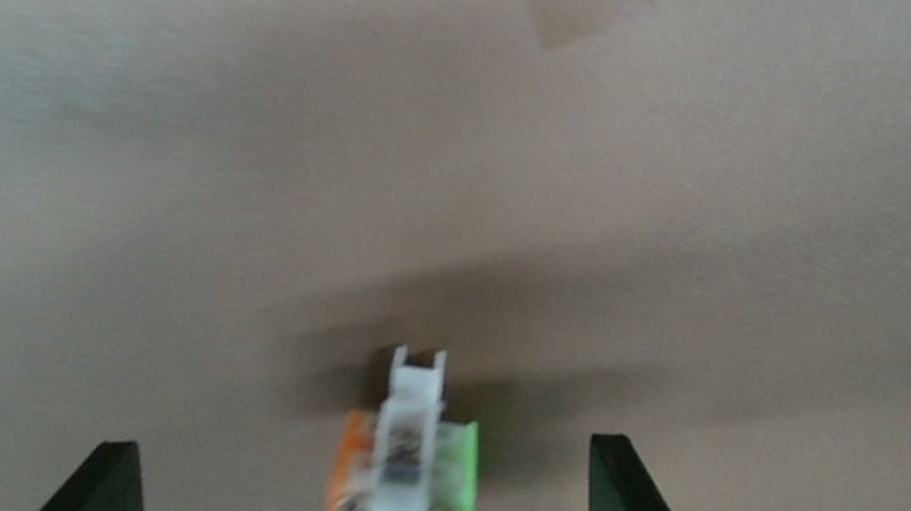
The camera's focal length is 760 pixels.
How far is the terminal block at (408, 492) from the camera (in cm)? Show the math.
True span: about 2.9 cm
Endpoints: (330, 484), (474, 499)
Apparent span = sqrt((474 - 330)^2 + (499 - 484)^2) = 145 px
Distance from the camera = focal length * true span / apparent span = 760 * 2.9 / 145 = 15.2 cm
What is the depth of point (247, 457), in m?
0.182
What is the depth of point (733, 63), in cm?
14.7
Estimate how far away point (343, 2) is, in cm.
15.0
